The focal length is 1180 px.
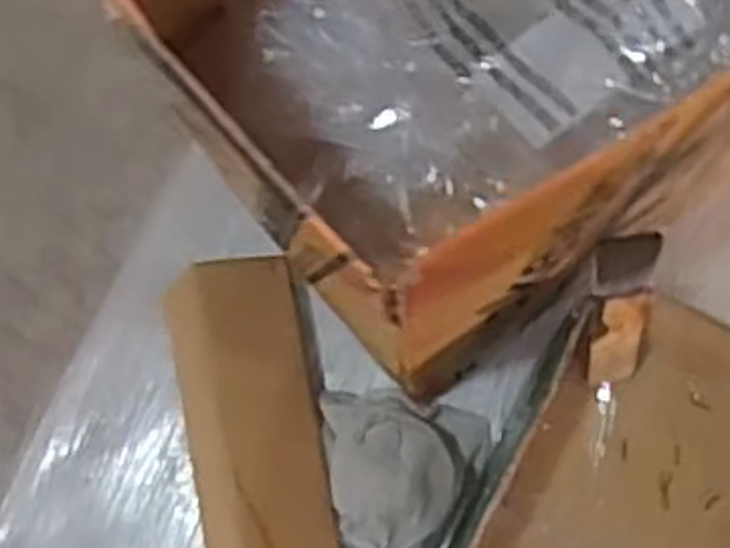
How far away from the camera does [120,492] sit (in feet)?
1.983

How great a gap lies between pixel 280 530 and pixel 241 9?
0.272 meters

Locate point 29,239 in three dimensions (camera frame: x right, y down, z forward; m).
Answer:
(-0.399, -0.039, 1.478)

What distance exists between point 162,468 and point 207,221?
0.136 meters

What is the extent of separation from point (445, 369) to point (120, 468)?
0.173 m

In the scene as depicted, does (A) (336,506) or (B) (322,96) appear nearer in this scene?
(A) (336,506)

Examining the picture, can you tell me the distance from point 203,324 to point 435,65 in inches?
6.86

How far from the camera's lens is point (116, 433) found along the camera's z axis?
24.24 inches

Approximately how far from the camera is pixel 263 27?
2.092 feet

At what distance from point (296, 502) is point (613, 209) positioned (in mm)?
210

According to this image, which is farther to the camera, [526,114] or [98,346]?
[98,346]

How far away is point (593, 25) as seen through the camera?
1.807 feet

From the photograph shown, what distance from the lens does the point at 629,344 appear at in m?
0.543

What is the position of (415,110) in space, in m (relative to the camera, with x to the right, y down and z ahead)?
(0.026, -0.083, 0.610)

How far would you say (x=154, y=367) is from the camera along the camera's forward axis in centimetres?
62.4

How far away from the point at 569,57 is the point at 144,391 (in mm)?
272

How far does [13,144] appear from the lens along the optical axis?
60.42 inches

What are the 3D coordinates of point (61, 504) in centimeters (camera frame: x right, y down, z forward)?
(-15.3, 11.7, 61.2)

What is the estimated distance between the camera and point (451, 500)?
54.3cm

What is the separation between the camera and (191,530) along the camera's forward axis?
0.587 meters

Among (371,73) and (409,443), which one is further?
(371,73)
